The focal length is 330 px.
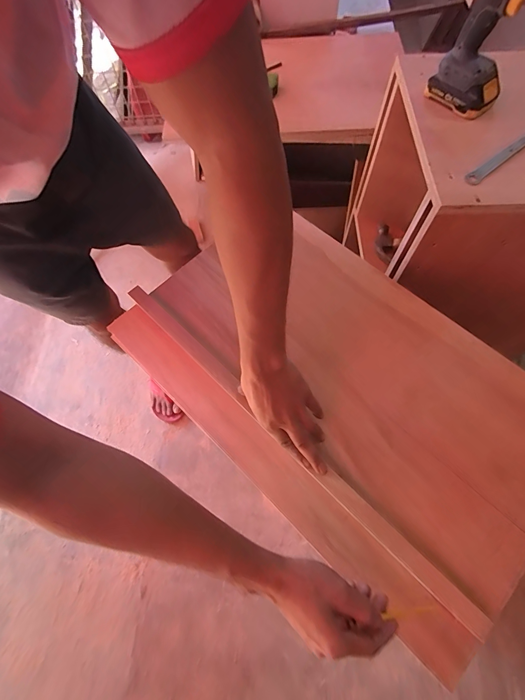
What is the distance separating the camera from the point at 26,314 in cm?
151.6

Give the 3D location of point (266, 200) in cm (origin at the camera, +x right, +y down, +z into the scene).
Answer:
(0.3, -12.1, 26.8)

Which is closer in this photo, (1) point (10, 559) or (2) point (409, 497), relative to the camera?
(2) point (409, 497)

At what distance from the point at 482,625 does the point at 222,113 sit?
0.596 meters

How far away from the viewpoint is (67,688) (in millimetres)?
850

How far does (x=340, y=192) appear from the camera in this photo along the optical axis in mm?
1247

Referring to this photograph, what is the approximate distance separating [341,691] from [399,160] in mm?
1314

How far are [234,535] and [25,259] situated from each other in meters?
0.505

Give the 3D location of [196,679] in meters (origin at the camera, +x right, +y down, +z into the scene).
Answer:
(-0.168, 0.838, 0.843)

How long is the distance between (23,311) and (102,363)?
22.68 inches

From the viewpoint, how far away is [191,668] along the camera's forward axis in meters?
0.850

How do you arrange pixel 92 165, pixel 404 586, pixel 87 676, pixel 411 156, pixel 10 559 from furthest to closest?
pixel 10 559, pixel 87 676, pixel 411 156, pixel 92 165, pixel 404 586

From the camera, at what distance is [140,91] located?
1.474 meters

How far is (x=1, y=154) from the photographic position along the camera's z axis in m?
0.213

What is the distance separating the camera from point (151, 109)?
5.016 feet

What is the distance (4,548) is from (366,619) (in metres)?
1.143

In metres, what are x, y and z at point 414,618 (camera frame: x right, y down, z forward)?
(0.197, 0.348, 0.429)

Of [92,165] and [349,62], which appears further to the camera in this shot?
[349,62]

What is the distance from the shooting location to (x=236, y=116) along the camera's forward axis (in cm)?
22.7

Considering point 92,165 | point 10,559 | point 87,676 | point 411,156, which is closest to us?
point 92,165

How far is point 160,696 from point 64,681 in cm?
26.0

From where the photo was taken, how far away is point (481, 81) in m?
0.562
